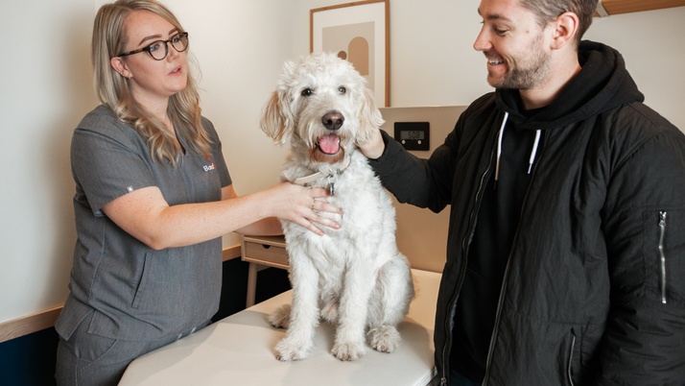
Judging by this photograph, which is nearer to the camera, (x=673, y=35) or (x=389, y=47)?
(x=673, y=35)

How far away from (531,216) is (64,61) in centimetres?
195

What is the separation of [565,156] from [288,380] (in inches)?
35.2

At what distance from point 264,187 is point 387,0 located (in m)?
1.44

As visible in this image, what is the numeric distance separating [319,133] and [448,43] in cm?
173

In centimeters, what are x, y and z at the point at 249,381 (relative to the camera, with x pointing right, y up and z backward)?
(-25, -51, -131)

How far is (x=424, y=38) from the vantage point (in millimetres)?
2957

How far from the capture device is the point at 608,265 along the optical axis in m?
1.06

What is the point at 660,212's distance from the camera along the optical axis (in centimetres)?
96

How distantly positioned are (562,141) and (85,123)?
50.0 inches

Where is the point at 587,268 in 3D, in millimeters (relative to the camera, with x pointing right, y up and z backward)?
(530, -163, -1053)

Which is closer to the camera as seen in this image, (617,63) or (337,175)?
(617,63)

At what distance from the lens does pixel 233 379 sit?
1312 millimetres

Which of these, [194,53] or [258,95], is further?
[258,95]

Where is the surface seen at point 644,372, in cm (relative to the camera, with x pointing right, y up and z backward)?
(61, -36, -99)

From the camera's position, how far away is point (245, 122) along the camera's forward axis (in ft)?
10.2

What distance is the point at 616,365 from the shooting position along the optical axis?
3.32 feet

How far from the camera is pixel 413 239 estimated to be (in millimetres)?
2439

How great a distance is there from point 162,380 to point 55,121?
1280 millimetres

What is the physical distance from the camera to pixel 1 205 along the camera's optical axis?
1.89 m

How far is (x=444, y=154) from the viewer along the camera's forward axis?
1577 millimetres

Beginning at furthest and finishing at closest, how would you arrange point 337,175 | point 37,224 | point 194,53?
1. point 194,53
2. point 37,224
3. point 337,175

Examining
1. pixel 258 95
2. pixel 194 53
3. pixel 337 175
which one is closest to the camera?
pixel 337 175
